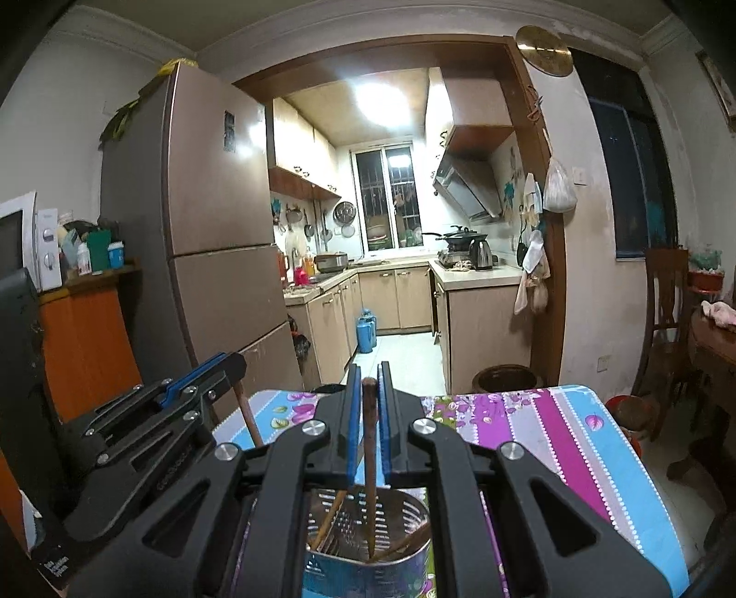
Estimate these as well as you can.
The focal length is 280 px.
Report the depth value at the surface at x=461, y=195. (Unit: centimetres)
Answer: 226.9
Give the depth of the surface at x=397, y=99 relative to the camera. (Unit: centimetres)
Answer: 203.8
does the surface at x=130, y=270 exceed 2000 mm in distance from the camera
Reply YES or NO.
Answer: NO
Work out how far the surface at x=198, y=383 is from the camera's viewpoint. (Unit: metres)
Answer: 0.132
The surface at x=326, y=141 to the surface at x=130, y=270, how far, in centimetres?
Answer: 271.2
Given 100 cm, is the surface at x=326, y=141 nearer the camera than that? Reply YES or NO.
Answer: NO
